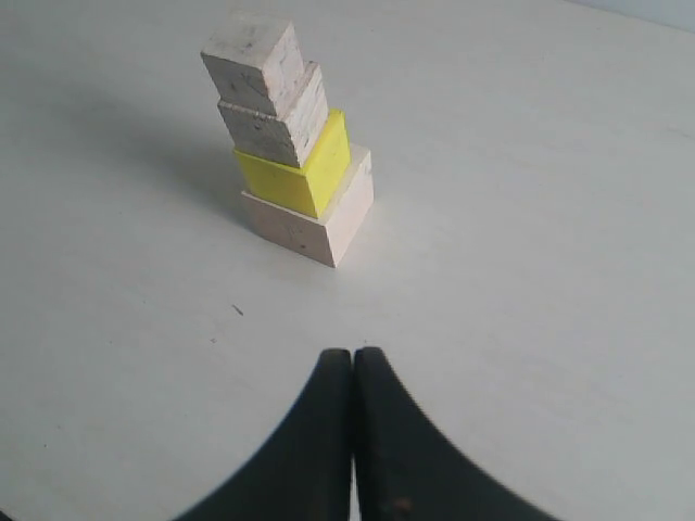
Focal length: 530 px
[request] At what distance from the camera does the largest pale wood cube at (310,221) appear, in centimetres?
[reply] 41.6
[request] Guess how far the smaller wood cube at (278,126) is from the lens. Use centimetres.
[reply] 32.5
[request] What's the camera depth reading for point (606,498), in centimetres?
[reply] 37.3
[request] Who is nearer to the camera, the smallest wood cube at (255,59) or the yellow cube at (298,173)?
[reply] smallest wood cube
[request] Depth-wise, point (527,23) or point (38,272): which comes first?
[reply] point (38,272)
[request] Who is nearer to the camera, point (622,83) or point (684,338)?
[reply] point (684,338)
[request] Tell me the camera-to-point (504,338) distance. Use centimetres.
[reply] 43.3
